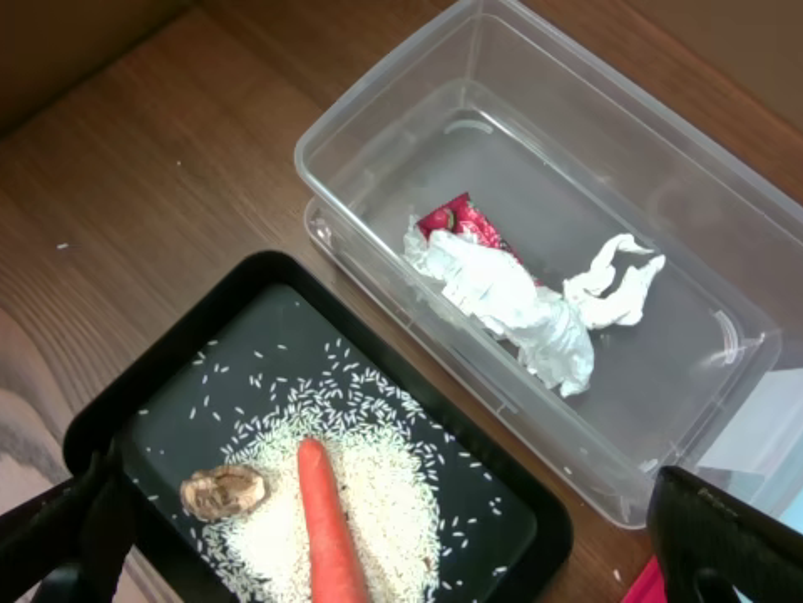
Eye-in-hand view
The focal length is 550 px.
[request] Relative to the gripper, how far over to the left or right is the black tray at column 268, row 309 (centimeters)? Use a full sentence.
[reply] The horizontal offset in the image from the tool tip to the black tray at column 268, row 309 is 8.8cm left.
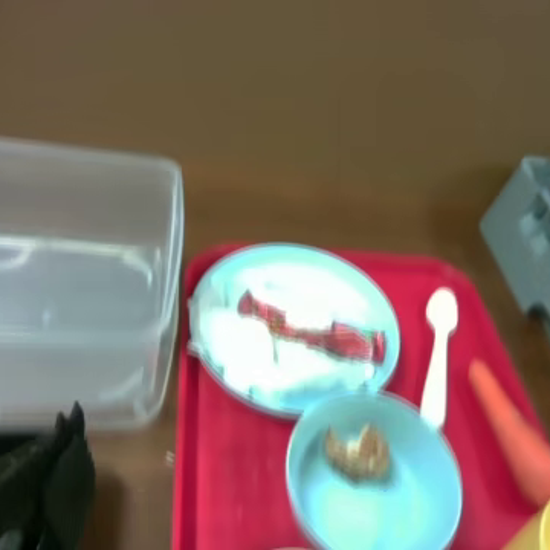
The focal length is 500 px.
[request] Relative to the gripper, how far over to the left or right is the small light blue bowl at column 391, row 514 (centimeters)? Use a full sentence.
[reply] The horizontal offset in the image from the tool tip to the small light blue bowl at column 391, row 514 is 4.5cm right.
